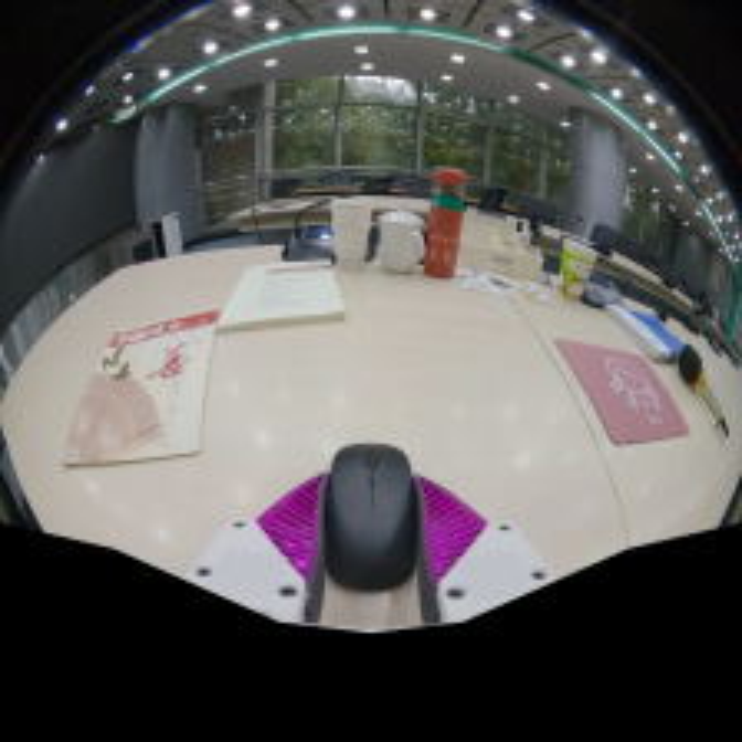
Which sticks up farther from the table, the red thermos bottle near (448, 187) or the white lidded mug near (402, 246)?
The red thermos bottle.
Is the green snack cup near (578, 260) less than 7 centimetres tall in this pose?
No.
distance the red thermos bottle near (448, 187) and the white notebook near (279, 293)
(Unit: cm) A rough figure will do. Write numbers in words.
Thirty-six centimetres.
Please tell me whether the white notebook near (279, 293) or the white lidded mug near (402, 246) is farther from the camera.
The white lidded mug.
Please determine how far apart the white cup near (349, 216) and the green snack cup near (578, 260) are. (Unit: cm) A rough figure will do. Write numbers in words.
Forty-eight centimetres.
